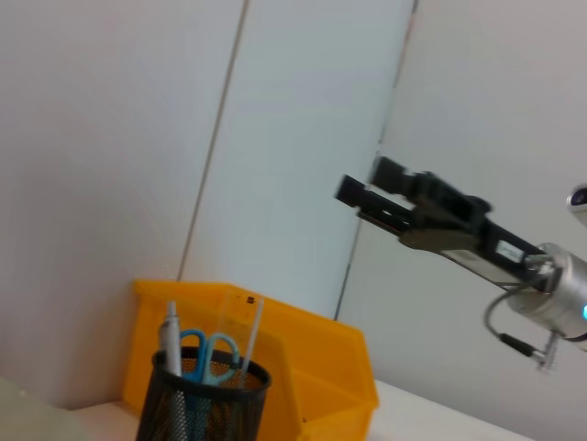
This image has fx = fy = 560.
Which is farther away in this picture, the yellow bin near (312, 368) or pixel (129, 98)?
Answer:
The yellow bin near (312, 368), it's more distant.
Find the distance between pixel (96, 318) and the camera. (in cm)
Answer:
Approximately 51.1 centimeters.
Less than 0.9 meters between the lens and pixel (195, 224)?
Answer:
yes
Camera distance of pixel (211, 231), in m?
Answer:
Close to 0.609 meters.
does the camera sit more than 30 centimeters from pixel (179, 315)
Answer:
yes
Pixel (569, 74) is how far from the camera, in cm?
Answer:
79.3 centimeters, roughly.
